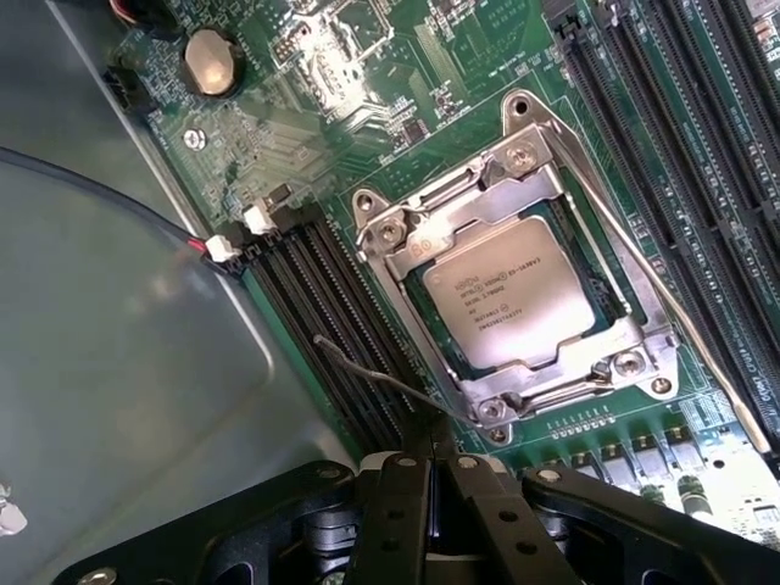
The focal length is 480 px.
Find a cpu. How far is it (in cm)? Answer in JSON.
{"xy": [517, 296], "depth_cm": 14.7}
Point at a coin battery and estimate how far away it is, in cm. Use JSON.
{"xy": [210, 62], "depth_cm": 16.0}
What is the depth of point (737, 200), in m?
0.124
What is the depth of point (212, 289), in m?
0.181
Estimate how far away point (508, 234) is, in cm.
14.2
